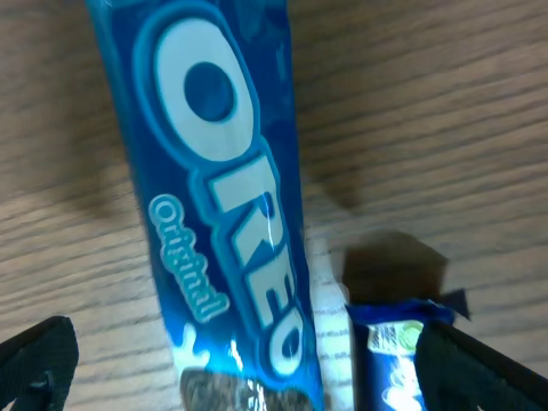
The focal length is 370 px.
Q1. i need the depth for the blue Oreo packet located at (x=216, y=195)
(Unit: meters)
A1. ~0.082 m

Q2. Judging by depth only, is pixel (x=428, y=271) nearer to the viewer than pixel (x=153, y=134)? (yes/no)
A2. no

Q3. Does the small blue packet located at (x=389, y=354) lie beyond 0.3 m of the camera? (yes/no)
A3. no

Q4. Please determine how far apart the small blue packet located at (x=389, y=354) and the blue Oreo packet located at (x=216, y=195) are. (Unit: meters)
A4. ~0.084 m

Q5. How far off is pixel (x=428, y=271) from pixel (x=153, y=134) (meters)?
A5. ~0.106 m

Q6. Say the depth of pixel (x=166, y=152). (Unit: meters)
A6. ~0.079 m

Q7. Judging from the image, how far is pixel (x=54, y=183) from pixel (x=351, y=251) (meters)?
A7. ~0.105 m

